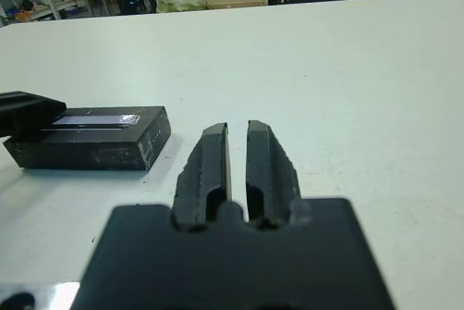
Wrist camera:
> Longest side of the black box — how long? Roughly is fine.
12 centimetres
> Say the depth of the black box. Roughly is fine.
21 centimetres
